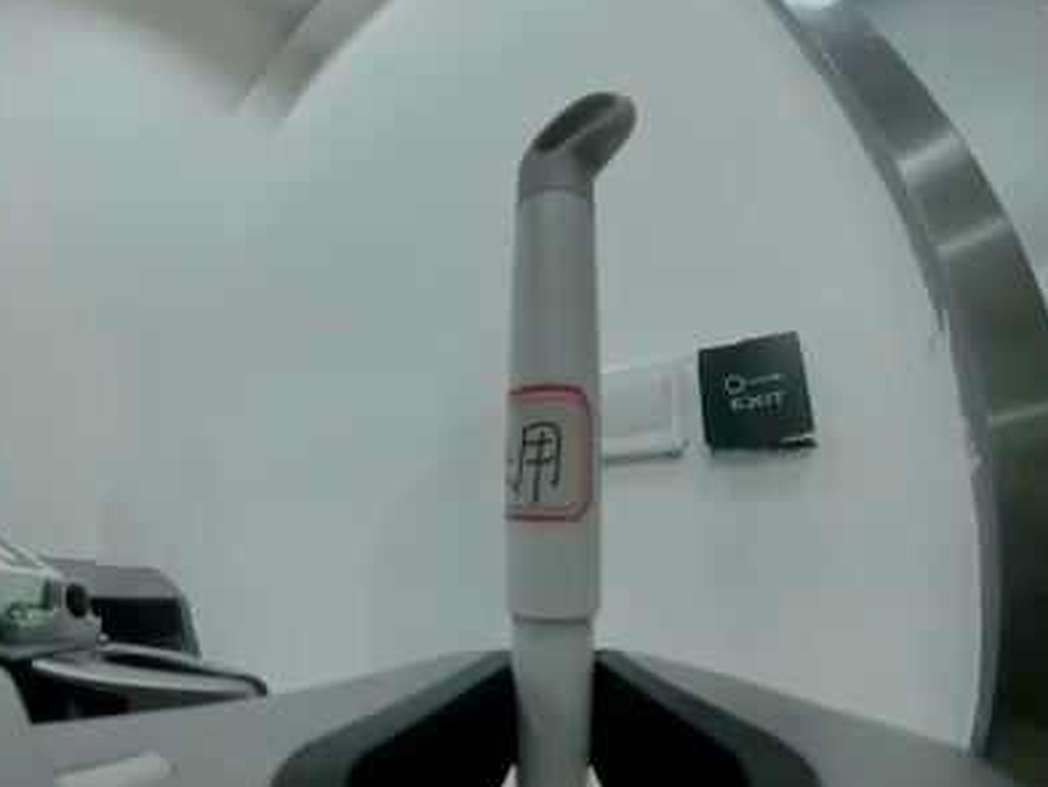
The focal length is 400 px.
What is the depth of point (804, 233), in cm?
32.3
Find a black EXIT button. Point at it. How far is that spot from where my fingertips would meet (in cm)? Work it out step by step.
Where the fingertips would meet: pixel (542, 642), depth ≈ 10.7 cm
Black EXIT button: pixel (753, 385), depth ≈ 32.3 cm
Forward = object depth - fingertip depth = 32.3 - 10.7 = 21.6 cm
Right of the fingertips ≈ 16.6 cm
Down from the fingertips ≈ -11.1 cm
Straight-line distance = sqrt(forward^2 + right^2 + down^2) = sqrt(21.6^2 + 16.6^2 + (-11.1)^2) = 29.4 cm
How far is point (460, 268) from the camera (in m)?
0.529
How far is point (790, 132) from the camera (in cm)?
33.7
